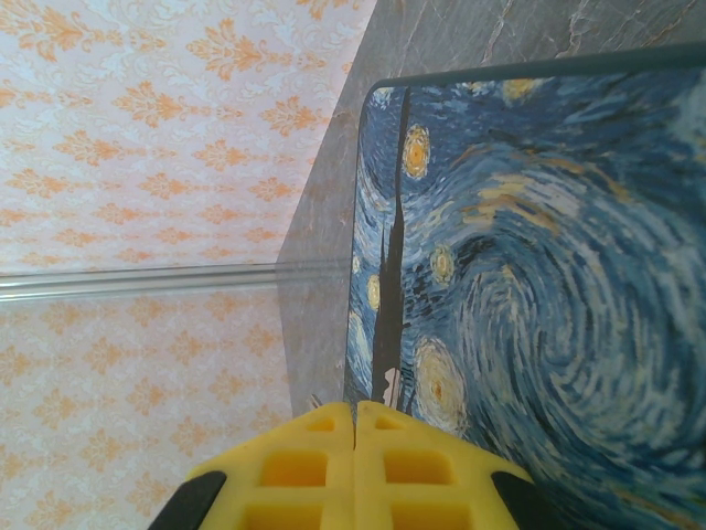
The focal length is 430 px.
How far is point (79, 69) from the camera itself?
1.075 ft

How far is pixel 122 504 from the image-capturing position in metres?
0.63

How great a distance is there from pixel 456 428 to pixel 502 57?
15.5 cm

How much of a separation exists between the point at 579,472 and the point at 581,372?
1.6cm

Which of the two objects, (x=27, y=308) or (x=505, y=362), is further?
(x=27, y=308)

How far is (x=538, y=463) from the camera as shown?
0.241ft

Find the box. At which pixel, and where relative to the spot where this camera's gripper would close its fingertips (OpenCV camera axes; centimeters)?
(530, 277), offset (2.9, -3.2, -1.9)

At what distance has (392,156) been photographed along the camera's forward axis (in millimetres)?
115

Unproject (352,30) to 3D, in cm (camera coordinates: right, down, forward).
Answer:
(-0.4, -17.8, 33.0)

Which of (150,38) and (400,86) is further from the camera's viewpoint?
(150,38)

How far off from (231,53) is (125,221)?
1.072ft

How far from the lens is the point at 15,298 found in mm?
671

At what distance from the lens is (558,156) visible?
66 mm

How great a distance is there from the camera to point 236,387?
0.73 meters

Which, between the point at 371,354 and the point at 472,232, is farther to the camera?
the point at 371,354

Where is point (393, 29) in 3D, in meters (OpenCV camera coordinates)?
(0.023, -0.149, 0.275)

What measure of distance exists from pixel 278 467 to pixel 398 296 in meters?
0.06

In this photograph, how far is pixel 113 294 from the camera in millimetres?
716
